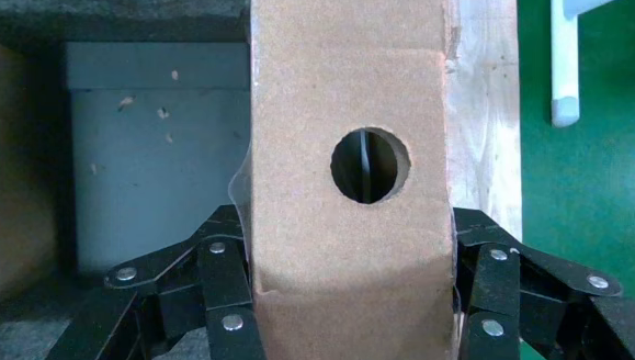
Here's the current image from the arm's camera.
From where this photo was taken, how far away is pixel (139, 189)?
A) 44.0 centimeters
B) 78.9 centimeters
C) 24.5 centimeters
A)
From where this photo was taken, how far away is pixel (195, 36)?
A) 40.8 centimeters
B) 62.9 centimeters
A)
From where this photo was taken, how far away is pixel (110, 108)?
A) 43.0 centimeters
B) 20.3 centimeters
A)
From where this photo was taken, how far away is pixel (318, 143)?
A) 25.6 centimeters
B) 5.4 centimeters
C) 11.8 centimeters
C)
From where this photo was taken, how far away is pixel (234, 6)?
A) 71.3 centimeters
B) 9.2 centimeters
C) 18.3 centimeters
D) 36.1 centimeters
D)
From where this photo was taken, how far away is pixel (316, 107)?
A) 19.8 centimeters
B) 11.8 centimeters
B)
